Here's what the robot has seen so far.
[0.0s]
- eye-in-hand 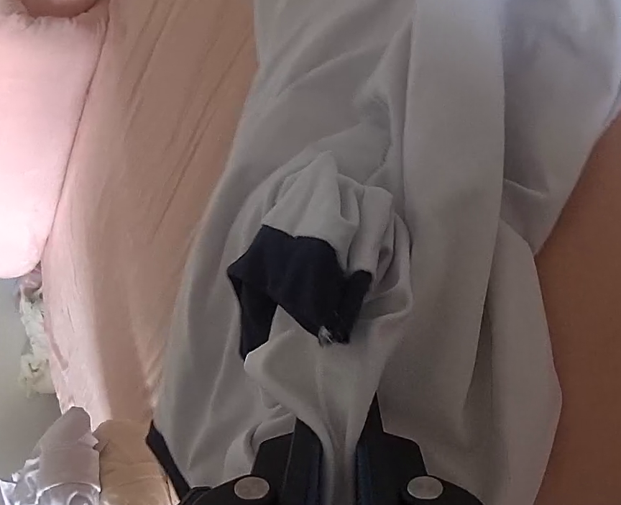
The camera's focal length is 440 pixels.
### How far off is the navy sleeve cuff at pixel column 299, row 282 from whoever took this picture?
11.8 centimeters

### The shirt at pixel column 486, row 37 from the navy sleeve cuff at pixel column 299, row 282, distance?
10.1 centimeters

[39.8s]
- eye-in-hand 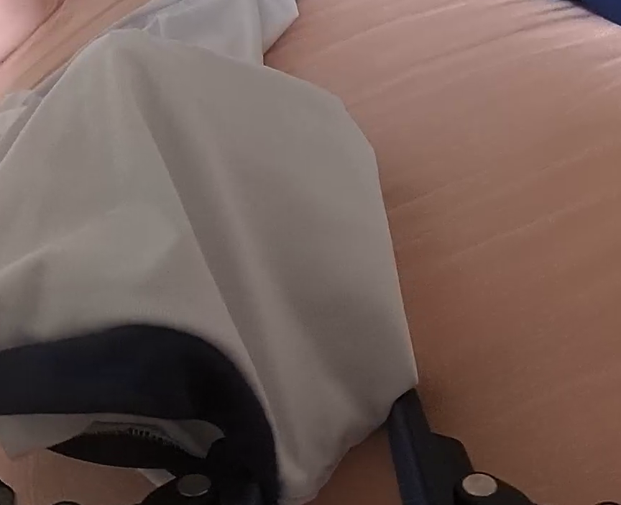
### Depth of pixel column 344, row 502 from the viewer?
10.8 centimeters

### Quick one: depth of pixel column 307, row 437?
9.6 centimeters

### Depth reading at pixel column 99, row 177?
9.1 centimeters

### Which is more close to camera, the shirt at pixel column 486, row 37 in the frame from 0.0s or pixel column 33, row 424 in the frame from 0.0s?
The shirt at pixel column 486, row 37 in the frame from 0.0s

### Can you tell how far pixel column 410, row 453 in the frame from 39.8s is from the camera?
8.3 centimeters

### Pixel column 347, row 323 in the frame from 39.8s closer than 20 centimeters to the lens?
Yes

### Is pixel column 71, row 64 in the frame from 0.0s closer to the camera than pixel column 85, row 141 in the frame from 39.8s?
No

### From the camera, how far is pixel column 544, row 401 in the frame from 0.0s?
12.4 centimeters

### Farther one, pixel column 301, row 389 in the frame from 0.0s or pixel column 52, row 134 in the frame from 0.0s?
Pixel column 52, row 134 in the frame from 0.0s

